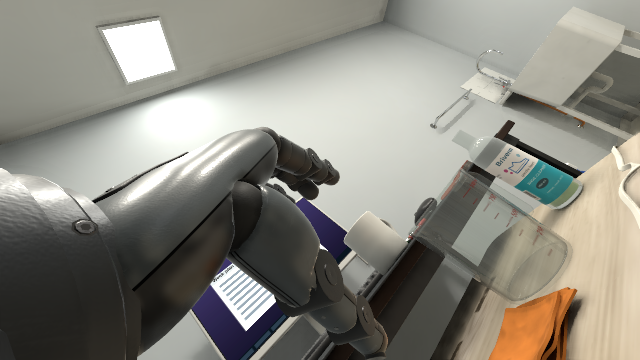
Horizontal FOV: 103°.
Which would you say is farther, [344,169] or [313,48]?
[313,48]

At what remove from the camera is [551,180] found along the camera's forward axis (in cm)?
37.8

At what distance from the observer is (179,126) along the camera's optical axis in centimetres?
145.4

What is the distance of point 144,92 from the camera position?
1.566 meters

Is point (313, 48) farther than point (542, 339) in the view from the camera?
Yes

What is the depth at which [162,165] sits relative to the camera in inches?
3.40

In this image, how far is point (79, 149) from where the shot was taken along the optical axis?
1.268 metres

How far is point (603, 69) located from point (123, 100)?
11.382 ft

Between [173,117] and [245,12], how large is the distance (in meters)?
0.885

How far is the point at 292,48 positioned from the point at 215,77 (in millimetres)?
773

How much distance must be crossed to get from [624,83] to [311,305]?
123.09 inches

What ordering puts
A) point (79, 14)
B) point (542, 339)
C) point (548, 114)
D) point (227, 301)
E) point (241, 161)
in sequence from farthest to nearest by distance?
point (548, 114) → point (79, 14) → point (227, 301) → point (542, 339) → point (241, 161)

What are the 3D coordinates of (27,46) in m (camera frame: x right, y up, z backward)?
(-1.281, 0.585, -1.115)

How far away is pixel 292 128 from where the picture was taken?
1.552m

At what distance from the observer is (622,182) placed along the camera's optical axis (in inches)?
11.26

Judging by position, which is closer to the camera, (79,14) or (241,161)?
(241,161)

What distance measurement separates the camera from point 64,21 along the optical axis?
1.152 meters

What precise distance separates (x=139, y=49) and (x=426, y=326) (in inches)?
75.27

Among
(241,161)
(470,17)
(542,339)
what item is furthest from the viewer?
(470,17)

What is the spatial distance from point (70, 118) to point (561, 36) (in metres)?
2.932

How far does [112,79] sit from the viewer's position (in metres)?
1.409

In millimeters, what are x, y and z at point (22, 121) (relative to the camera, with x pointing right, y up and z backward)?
(-1452, 285, -1242)

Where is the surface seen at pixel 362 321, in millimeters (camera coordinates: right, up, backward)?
(20, -65, -117)
